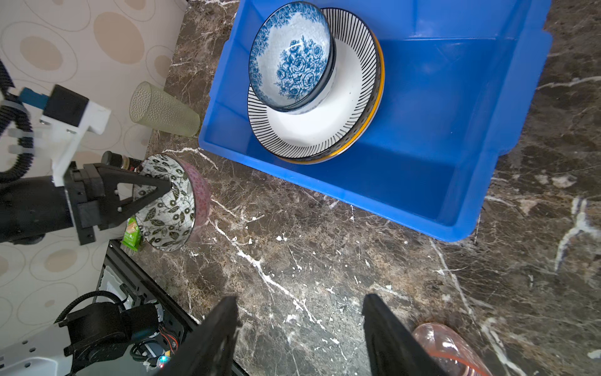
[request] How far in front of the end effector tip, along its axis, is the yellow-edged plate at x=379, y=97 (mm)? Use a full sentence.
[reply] Only counting the approach direction, the yellow-edged plate at x=379, y=97 is forward of the fingertip plane by 211 mm.
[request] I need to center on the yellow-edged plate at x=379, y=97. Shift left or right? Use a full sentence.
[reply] To line up with the yellow-edged plate at x=379, y=97, the gripper must shift right.
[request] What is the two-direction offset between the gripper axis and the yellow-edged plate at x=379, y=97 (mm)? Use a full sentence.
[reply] It's 99 mm to the right and 62 mm up in the gripper's frame.
